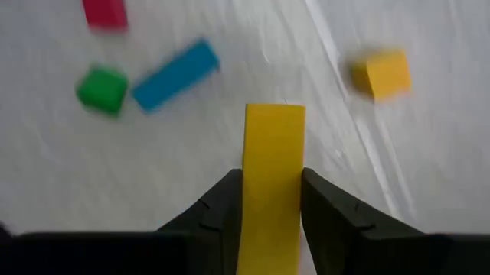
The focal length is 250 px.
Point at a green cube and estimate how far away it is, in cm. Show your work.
Pixel: (101, 88)
Edge pixels: (94, 109), (111, 68)
Span in pixels = sqrt((111 - 94)**2 + (109 - 68)**2) = 44 px
Physical span ~ 3.7 cm
Distance from the camera = focal length * physical span / span in pixels = 250 * 3.7 / 44 = 21.0 cm
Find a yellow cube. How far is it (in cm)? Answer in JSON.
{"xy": [382, 72], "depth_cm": 18.1}
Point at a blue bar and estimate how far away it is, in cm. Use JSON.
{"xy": [176, 72], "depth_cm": 19.5}
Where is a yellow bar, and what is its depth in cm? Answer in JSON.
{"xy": [273, 145], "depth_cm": 9.9}
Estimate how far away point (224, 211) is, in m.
0.07
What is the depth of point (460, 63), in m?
0.21
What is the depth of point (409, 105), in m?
0.22
